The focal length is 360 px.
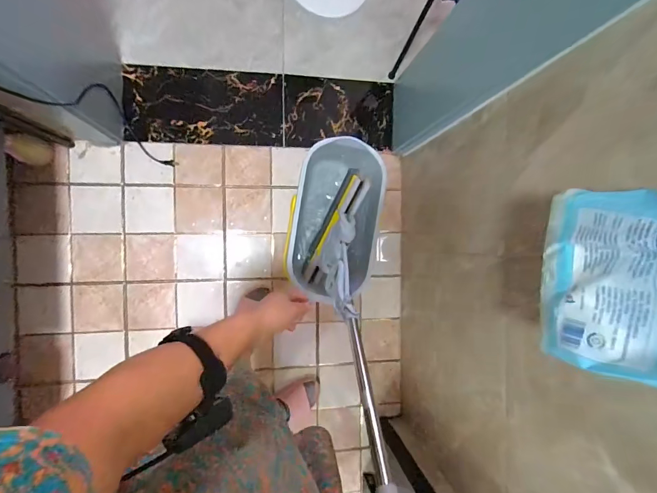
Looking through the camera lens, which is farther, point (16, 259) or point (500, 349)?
point (16, 259)

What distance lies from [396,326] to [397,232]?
0.33m

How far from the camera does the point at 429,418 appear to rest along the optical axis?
1046 mm

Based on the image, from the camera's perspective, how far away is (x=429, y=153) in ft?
3.38

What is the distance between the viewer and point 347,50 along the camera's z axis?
3.910ft

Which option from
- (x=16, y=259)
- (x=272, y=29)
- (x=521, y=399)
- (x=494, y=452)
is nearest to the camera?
(x=521, y=399)

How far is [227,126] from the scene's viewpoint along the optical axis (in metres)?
1.14

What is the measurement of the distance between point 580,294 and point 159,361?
457mm

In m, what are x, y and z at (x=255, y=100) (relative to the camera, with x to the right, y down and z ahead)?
(-0.235, -0.468, 1.154)

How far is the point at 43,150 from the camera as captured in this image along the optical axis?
1005 mm

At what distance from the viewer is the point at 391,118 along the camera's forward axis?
1211mm

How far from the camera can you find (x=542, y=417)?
61.7cm

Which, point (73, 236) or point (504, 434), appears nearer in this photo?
point (504, 434)

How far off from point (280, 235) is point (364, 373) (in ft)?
2.01

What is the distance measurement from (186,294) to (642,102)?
1138 millimetres

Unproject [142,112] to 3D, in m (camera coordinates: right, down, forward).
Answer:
(-0.570, -0.408, 1.095)

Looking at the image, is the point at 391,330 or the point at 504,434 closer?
the point at 504,434

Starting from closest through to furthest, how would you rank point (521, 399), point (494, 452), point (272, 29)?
point (521, 399)
point (494, 452)
point (272, 29)

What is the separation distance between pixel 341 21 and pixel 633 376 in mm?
1229

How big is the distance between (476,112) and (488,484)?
0.83m

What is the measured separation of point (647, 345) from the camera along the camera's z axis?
0.36 meters

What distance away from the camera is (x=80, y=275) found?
1.08 m

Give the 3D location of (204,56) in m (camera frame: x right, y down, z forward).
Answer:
(-0.389, -0.594, 1.122)
